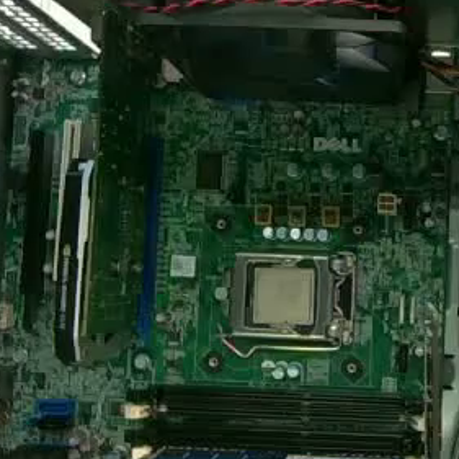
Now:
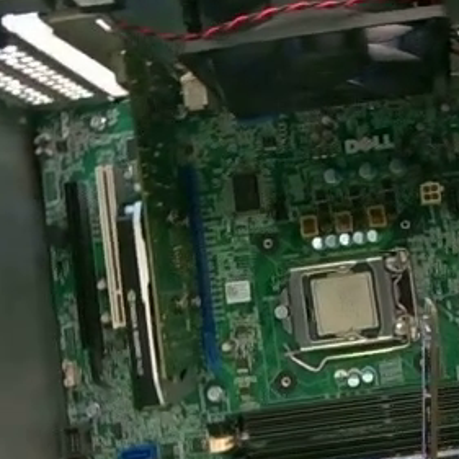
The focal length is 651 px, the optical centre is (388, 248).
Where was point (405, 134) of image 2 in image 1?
[374, 142]
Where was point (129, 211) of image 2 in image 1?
[81, 168]
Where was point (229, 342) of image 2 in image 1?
[165, 313]
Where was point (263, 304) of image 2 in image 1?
[205, 282]
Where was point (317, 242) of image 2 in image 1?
[268, 232]
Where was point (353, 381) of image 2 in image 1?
[278, 373]
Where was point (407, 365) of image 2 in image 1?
[334, 367]
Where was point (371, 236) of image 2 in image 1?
[322, 235]
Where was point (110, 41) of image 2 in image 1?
[91, 0]
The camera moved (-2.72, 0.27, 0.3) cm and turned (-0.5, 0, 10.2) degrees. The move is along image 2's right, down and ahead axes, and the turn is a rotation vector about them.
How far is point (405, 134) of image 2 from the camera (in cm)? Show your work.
Same point in image 1: (374, 142)
Lens distortion: small
Without the rotation = (374, 142) rotated by (0.5, 0, -10.2) degrees = (355, 140)
Parallax in x = 355 - 405 = -50 px
Pixels from centre = 355 - 388 = -33 px
Depth = (focal length * move right - pixels from centre * move ahead) / parallax = (651 * (-2.72) - (-33) * 0.3) / (-50) = (-1770.72 - (-9.9)) / (-50) = -1760.82 / (-50) = 35.2 cm
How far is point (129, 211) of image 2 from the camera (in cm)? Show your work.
Same point in image 1: (81, 168)
Lens distortion: small
Without the rotation = (81, 168) rotated by (0.5, 0, -10.2) degrees = (71, 218)
Parallax in x = 71 - 129 = -58 px
Pixels from centre = 71 - 388 = -317 px
Depth = (focal length * move right - pixels from centre * move ahead) / parallax = (651 * (-2.72) - (-317) * 0.3) / (-58) = (-1770.72 - (-95.1)) / (-58) = -1675.62 / (-58) = 28.9 cm
